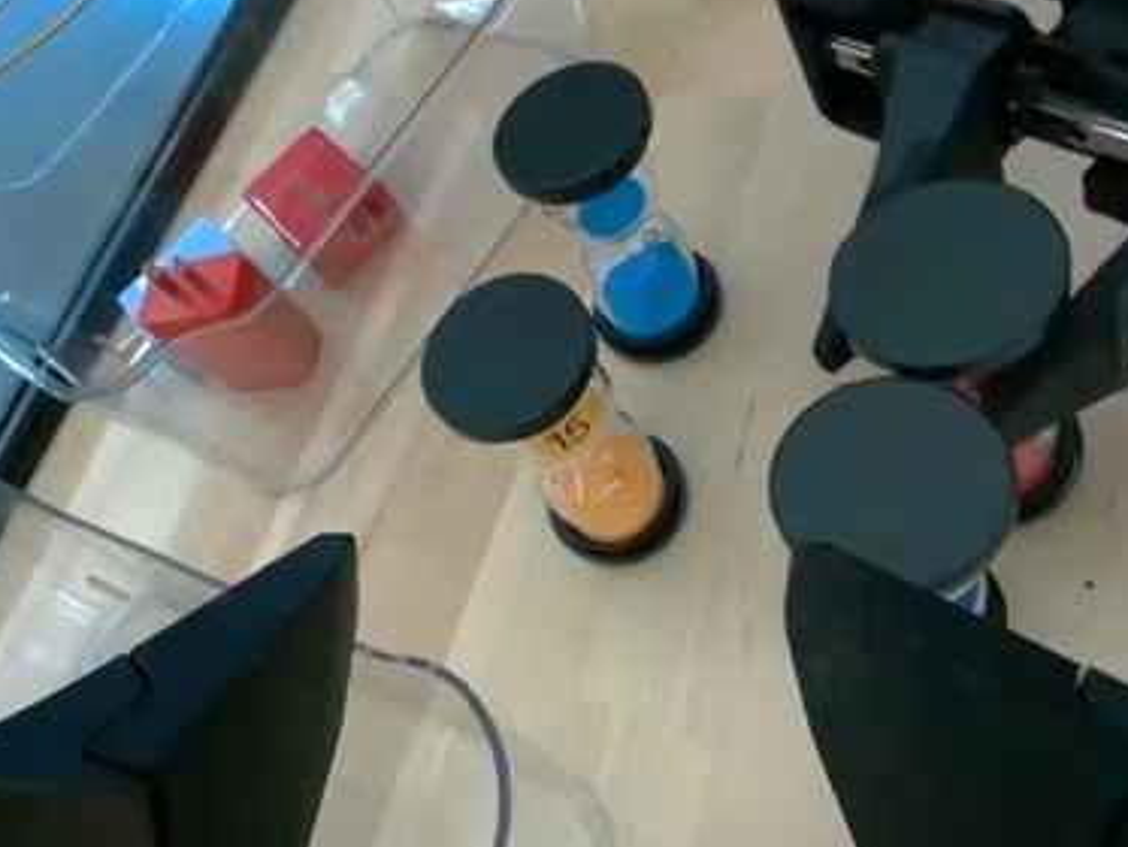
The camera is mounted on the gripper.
The span of the black cap located at (579,122) from edge to edge is 1.8 inches.
Width-wise, the red block located at (309,183) comes in at 1.7 inches.
The distance of the red block located at (309,183) from the black cap located at (579,122) is about 7.0 inches.
